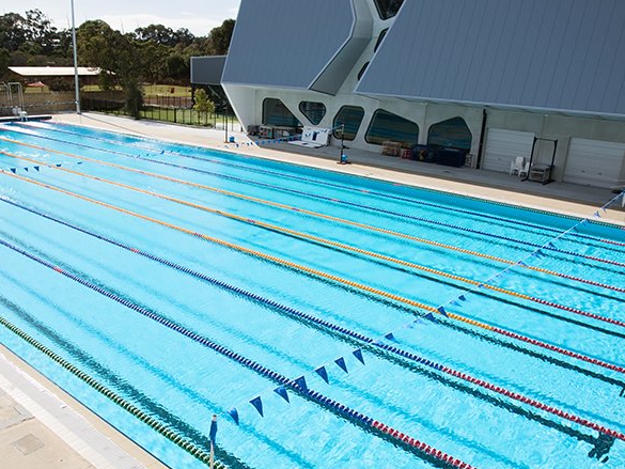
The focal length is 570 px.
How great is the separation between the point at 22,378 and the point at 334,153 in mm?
19351

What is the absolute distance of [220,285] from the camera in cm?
1087

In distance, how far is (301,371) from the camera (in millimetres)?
8172

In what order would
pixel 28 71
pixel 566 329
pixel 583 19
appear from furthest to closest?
1. pixel 28 71
2. pixel 583 19
3. pixel 566 329

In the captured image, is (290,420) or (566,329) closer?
(290,420)

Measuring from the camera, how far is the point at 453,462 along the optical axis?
21.5ft

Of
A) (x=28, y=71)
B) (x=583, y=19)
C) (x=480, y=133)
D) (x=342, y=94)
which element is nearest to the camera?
(x=583, y=19)

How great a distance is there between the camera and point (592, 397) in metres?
8.06

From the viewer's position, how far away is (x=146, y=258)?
12.0m

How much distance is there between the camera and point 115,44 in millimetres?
51172

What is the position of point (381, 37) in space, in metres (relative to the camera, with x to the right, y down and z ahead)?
(2.83, -8.22, 24.90)

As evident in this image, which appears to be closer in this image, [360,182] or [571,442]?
[571,442]

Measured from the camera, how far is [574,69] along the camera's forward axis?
60.5 ft

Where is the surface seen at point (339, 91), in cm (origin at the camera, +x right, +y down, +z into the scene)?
(111, -639, 2636)

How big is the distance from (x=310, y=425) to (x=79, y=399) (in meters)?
2.94

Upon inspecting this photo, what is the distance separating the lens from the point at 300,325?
31.4 feet

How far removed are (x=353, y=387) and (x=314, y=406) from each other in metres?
0.73

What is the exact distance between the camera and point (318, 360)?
849 cm

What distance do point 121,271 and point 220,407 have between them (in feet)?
16.5

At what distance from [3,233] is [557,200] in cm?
1554

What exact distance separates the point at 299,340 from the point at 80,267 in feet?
16.8

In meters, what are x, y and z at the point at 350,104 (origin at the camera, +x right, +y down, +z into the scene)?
(1.63, -5.79, 26.27)
